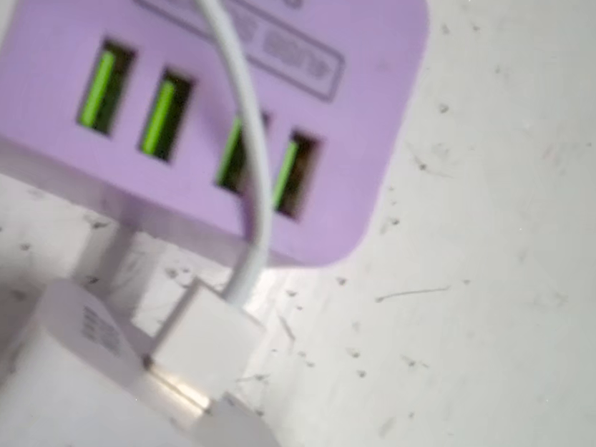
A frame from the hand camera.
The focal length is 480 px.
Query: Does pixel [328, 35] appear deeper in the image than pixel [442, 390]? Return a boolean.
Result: False
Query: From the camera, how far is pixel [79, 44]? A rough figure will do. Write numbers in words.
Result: Six centimetres.
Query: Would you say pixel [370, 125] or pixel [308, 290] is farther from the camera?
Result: Pixel [308, 290].
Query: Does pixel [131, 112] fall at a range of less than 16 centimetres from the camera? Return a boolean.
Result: True
